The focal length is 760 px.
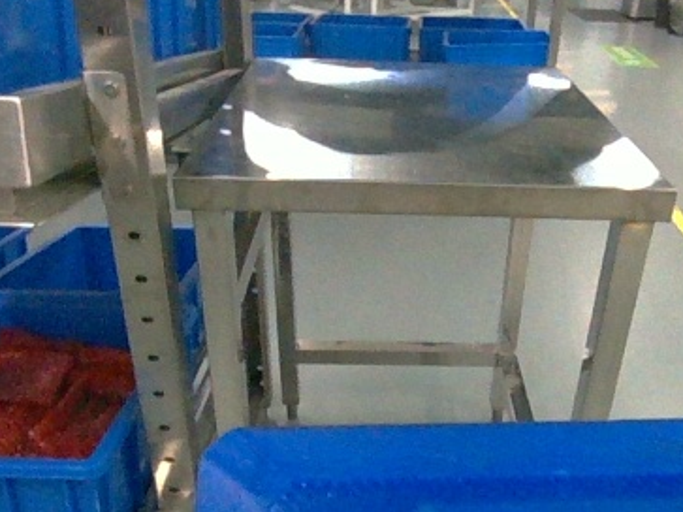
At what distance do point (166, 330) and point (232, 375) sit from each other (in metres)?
0.14

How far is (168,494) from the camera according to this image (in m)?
0.95

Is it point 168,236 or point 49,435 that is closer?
point 168,236

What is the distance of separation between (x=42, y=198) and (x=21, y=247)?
3.642 ft

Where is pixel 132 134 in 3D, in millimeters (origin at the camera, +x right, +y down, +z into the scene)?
(-197, -114, 745)

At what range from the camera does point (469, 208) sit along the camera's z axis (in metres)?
0.84

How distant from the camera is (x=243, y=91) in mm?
1195

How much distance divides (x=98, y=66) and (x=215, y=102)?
0.43 meters

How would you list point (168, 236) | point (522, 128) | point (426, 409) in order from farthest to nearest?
point (426, 409) > point (522, 128) > point (168, 236)

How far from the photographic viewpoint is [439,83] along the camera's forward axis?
1.27 m

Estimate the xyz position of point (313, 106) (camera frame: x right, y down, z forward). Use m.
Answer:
(-0.039, -0.215, 1.127)

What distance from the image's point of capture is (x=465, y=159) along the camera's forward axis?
916 millimetres

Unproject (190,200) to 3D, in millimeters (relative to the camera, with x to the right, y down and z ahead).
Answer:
(-164, -59, 850)

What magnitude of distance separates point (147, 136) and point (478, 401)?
1.26m

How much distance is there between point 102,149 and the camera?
0.75m

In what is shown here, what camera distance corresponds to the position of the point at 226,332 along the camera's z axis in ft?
3.07

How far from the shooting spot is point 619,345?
0.91 metres

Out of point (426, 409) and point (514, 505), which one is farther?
point (426, 409)

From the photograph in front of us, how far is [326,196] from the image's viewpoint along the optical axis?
0.84 meters

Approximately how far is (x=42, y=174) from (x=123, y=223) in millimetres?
149

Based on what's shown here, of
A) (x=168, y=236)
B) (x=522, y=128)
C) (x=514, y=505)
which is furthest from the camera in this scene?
(x=522, y=128)

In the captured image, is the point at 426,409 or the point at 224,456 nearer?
the point at 224,456

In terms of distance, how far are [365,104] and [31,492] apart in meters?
0.69
